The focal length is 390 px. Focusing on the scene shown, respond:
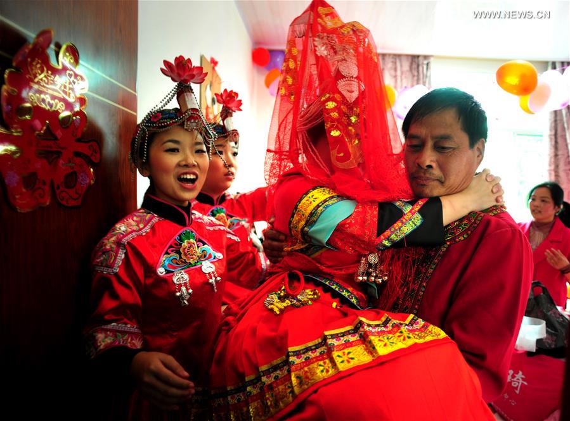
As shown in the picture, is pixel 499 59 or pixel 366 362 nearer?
pixel 366 362

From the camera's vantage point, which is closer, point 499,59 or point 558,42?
point 558,42

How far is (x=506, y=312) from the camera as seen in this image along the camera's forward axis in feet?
3.22

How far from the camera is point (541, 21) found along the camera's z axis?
9.25 feet

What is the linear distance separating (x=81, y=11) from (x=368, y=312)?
114cm

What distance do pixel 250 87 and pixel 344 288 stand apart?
186 inches

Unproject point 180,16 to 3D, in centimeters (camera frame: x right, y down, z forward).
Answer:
(-62, -114, 228)

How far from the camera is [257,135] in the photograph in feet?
19.1

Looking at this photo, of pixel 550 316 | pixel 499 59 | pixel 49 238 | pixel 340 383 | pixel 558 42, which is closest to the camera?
pixel 340 383

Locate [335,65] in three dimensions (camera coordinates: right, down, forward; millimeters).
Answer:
(145, -420, 1121)

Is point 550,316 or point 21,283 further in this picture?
point 550,316

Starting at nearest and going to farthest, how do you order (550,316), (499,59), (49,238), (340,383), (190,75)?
(340,383), (49,238), (190,75), (550,316), (499,59)

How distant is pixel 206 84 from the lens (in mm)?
2908

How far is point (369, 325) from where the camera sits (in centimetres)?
91

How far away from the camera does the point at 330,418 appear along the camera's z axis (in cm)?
76

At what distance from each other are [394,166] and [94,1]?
102cm

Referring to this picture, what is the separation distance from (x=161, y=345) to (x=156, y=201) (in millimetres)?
448

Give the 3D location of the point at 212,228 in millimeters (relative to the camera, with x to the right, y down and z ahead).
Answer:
(-271, 69, 1455)

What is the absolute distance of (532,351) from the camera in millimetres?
2438

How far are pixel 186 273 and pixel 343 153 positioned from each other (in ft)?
1.93

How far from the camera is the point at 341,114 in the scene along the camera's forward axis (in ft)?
3.56

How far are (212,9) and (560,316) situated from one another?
10.8 feet

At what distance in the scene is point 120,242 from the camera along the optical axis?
42.5 inches
